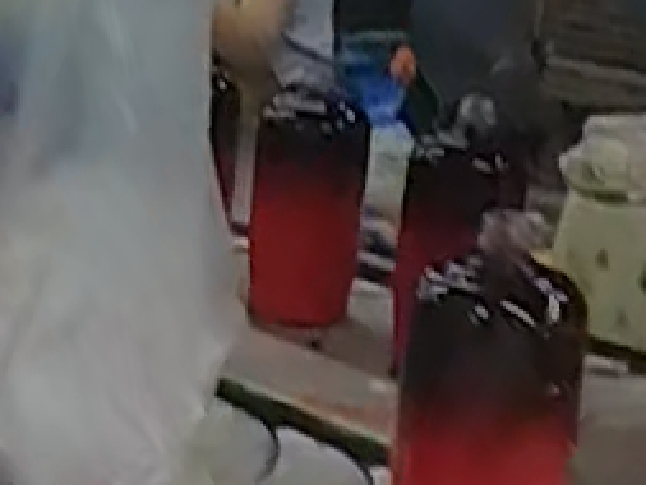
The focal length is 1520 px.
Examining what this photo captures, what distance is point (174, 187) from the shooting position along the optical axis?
523 mm

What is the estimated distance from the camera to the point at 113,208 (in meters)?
0.53

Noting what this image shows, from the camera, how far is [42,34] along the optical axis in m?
0.49

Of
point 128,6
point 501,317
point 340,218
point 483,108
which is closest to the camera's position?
point 128,6

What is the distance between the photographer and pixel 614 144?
1121mm

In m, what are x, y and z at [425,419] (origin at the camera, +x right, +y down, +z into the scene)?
(0.045, 0.079, 0.673)

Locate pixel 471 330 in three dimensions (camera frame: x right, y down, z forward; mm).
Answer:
(65, 39, 669)

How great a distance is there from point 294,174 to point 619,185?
0.25 meters

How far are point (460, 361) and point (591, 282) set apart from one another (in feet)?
1.62

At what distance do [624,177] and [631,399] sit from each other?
18.1 cm

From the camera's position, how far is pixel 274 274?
1084 mm

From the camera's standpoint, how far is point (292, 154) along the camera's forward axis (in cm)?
106.9

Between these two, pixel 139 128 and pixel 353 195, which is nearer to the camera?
pixel 139 128

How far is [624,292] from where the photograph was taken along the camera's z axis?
114.1 cm

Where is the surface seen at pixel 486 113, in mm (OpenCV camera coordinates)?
(107, -85, 993)

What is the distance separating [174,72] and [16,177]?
6.3 centimetres

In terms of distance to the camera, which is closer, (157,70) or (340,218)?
(157,70)

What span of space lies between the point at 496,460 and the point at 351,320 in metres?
0.47

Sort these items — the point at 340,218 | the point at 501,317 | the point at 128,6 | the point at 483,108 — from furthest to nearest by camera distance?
1. the point at 340,218
2. the point at 483,108
3. the point at 501,317
4. the point at 128,6

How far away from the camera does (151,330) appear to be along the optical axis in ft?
1.71

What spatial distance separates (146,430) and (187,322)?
0.04m

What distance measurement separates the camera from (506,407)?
0.67m
